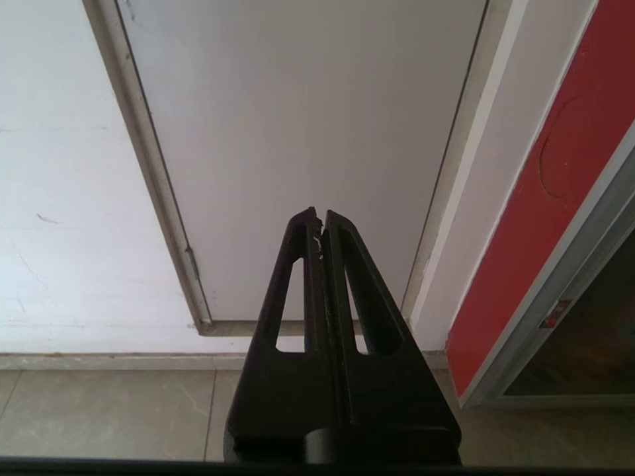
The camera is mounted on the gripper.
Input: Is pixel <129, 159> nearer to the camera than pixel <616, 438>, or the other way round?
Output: pixel <129, 159>
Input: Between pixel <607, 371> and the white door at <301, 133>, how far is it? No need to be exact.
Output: ~32 inches
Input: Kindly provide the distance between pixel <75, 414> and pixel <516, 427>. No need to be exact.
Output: ~47 inches
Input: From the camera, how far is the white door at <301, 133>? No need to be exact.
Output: ~29 inches
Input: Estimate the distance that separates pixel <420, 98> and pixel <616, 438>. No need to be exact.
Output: ~42 inches
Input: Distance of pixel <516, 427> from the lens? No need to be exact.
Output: ~46 inches
